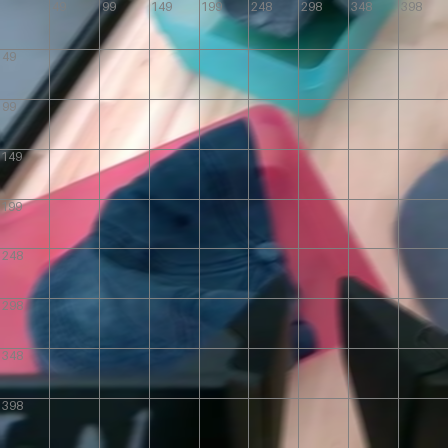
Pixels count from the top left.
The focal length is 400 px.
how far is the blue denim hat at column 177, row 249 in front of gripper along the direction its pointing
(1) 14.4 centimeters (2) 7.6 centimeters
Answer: 1
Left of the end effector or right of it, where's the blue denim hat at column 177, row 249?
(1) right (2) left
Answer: 2
